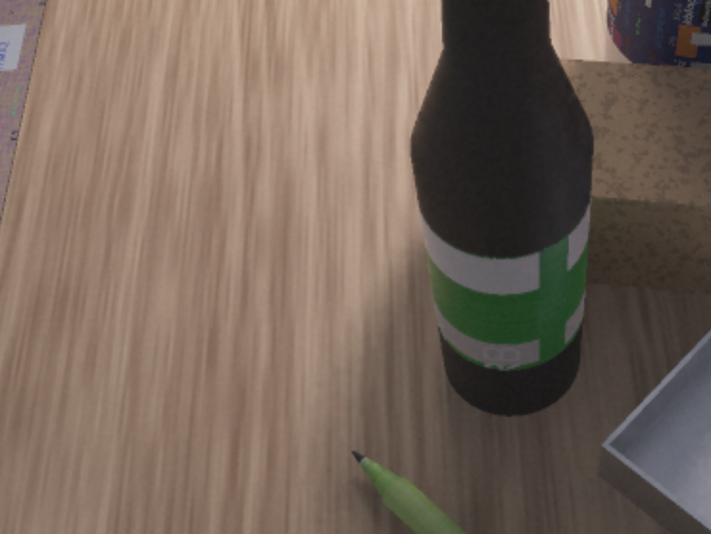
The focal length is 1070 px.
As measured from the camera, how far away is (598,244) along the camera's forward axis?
0.45 meters

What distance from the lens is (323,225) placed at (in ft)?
1.69

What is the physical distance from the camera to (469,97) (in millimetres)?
312

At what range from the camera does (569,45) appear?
562 millimetres

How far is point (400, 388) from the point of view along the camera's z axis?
0.46 meters

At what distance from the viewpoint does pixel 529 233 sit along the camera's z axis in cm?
34.0
